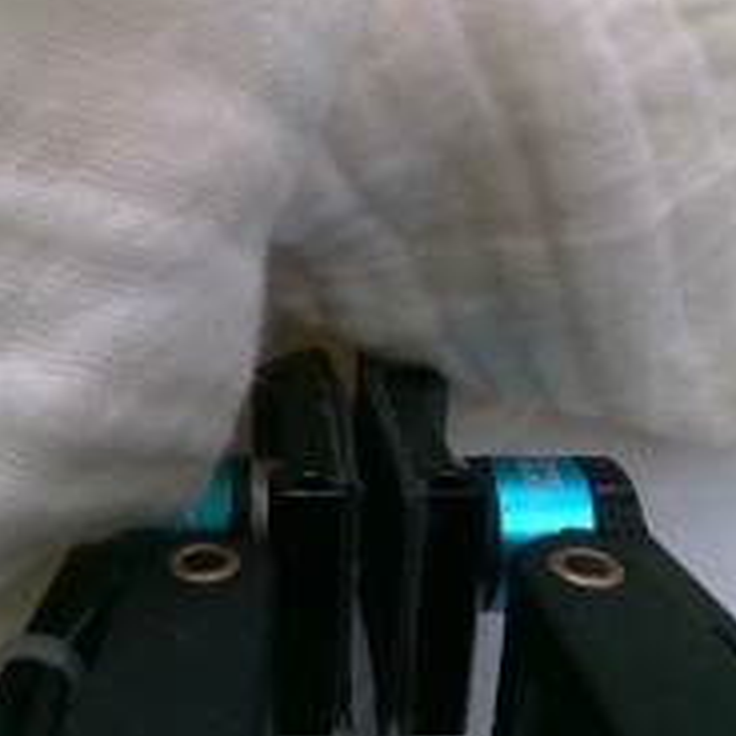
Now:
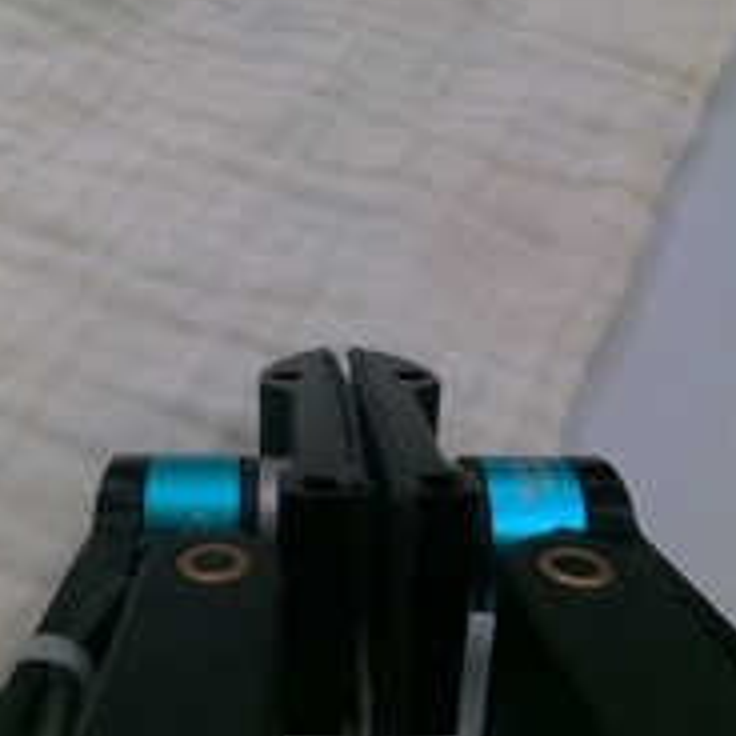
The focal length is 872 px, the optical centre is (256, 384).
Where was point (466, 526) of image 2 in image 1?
on the gripper
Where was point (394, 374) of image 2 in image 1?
on the gripper
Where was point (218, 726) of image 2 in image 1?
on the gripper
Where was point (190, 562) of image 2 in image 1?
on the gripper
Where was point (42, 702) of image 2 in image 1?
on the gripper
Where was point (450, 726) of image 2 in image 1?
on the gripper
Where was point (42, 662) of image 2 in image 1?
on the gripper
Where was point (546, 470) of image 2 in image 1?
on the gripper
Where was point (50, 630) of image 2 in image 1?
on the gripper
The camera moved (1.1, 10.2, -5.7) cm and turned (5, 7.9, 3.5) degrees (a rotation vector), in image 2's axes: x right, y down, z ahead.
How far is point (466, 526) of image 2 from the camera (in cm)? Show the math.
Same point in image 1: it moves with the camera, so can't triangulate
Estimated depth ~ 7.6 cm
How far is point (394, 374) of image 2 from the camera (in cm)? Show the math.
Same point in image 1: it moves with the camera, so can't triangulate
Estimated depth ~ 9.7 cm
